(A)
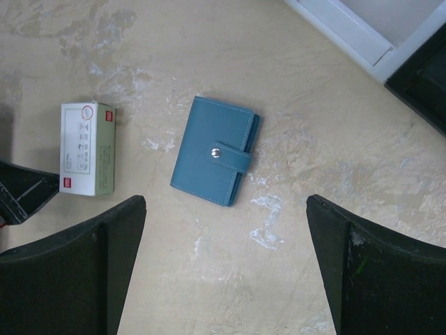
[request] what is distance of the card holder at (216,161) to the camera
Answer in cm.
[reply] 28.5
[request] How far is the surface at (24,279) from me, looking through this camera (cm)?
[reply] 6.1
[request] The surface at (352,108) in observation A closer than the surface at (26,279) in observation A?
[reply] No
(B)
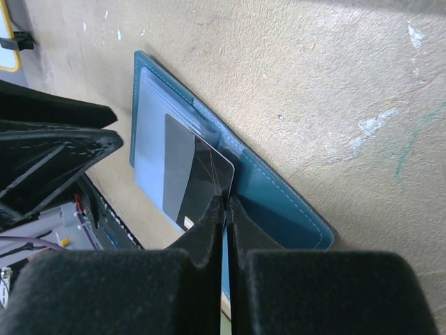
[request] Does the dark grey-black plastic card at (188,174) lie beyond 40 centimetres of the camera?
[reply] No
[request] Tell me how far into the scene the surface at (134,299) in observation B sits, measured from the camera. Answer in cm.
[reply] 3.1
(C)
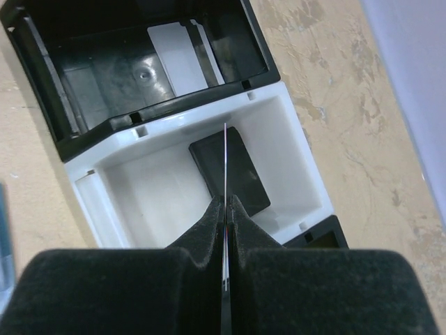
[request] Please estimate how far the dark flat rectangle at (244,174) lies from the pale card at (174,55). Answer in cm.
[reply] 14.0
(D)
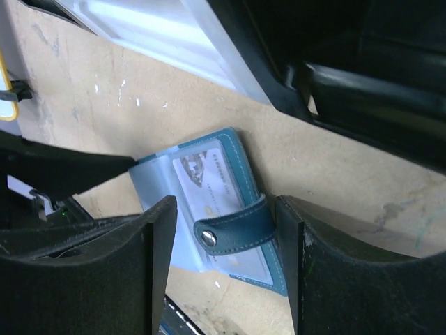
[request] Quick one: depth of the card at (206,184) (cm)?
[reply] 17.4
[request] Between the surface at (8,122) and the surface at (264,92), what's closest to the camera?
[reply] surface at (264,92)
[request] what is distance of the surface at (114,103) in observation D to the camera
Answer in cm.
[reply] 24.4
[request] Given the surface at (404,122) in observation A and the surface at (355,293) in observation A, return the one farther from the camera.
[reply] surface at (404,122) in observation A
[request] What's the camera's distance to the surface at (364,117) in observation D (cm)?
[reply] 7.1
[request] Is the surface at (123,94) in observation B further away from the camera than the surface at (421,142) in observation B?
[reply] Yes
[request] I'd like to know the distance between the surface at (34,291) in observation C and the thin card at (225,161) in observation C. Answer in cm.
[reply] 24.9
